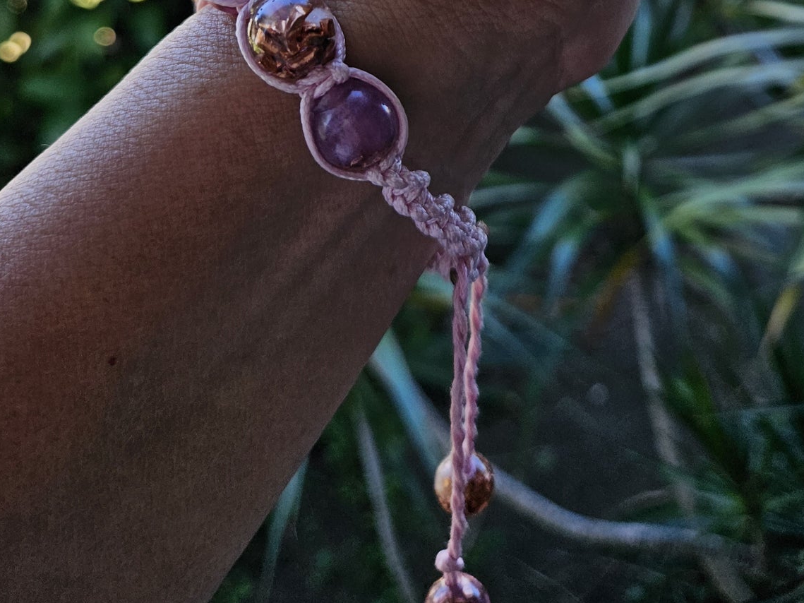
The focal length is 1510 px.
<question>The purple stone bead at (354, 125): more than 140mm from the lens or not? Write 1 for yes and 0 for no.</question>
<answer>1</answer>
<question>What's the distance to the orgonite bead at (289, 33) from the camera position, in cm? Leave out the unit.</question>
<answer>25.6</answer>
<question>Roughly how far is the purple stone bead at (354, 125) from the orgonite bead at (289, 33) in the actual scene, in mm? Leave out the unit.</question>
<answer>19</answer>
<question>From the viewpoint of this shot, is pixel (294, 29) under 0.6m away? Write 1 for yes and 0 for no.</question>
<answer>1</answer>
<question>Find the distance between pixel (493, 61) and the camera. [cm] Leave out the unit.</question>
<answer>28.9</answer>
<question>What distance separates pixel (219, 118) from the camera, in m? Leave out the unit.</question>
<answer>0.261</answer>
